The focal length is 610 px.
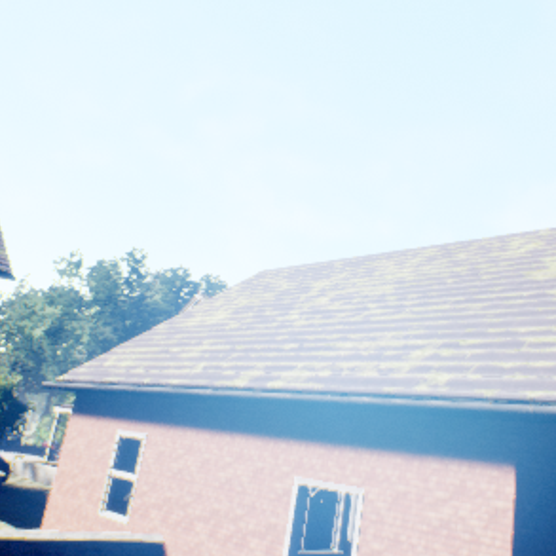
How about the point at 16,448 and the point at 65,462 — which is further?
the point at 16,448

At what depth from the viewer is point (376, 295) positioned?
1202 cm

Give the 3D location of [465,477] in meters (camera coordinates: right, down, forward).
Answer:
(2.17, 2.30, 6.74)

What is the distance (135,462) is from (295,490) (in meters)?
7.19

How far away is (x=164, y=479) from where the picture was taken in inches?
418

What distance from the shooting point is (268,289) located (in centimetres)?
1596

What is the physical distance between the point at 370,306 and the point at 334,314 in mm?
743

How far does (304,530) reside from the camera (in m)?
18.1

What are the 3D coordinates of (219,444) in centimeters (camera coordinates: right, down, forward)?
(-91, 275, 989)

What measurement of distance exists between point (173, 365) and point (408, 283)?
4927mm

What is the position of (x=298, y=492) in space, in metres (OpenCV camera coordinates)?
(0.33, 3.04, 8.46)

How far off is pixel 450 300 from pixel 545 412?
4.35 meters

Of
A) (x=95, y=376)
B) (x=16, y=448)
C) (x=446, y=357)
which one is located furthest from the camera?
(x=16, y=448)

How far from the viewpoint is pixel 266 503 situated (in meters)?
8.76

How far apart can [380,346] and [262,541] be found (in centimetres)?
330

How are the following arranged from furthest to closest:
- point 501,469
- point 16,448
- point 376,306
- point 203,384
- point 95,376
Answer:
point 16,448
point 95,376
point 376,306
point 203,384
point 501,469

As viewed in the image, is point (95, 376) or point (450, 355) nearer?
point (450, 355)

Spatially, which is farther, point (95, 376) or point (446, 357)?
point (95, 376)

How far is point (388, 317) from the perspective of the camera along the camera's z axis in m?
10.4

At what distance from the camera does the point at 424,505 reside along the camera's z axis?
6994 millimetres

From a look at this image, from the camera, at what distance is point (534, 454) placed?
22.1 ft

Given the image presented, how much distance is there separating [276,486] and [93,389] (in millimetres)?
5306

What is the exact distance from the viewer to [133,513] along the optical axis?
430 inches
